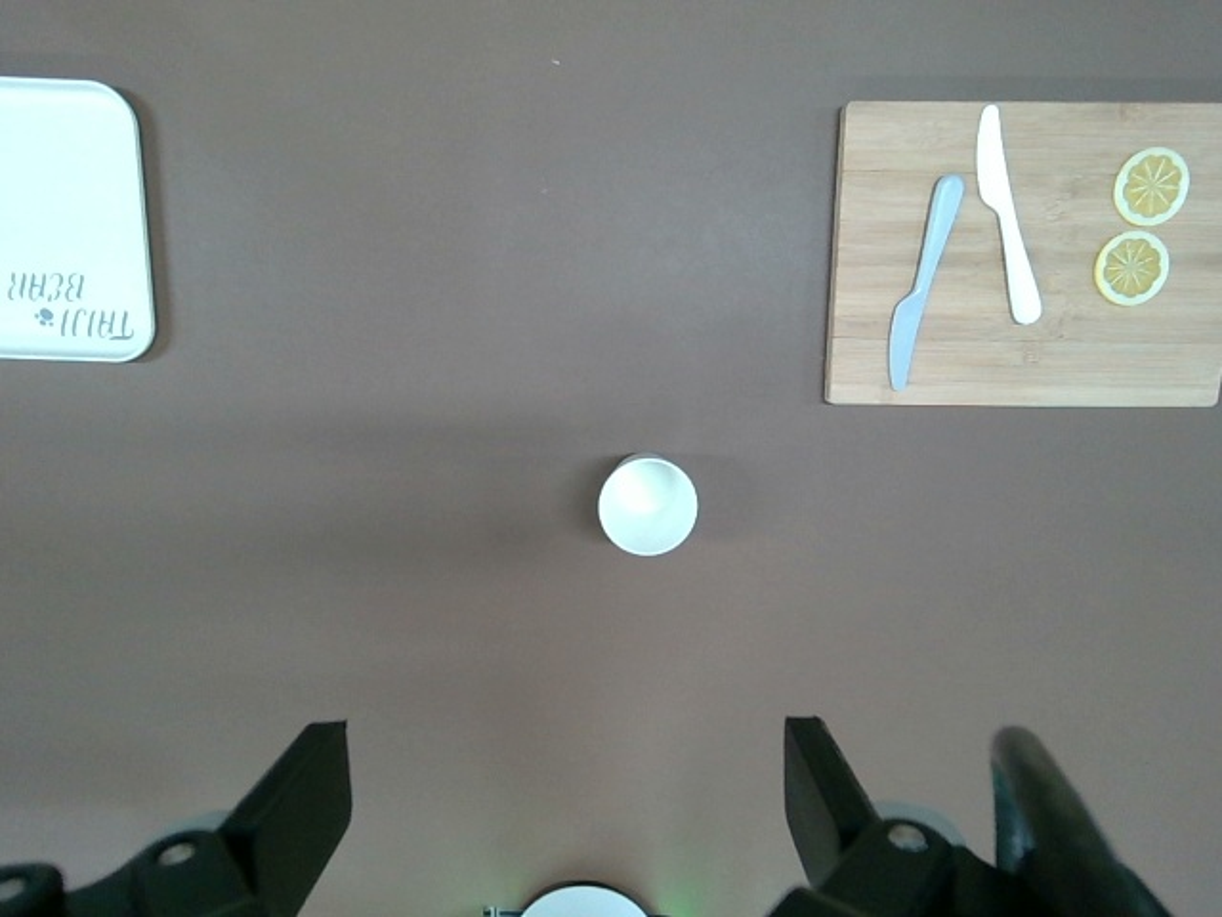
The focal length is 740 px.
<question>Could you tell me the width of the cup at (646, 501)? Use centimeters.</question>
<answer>approx. 8.0 centimeters</answer>
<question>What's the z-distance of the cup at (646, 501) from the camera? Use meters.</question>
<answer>approx. 0.606 meters</answer>
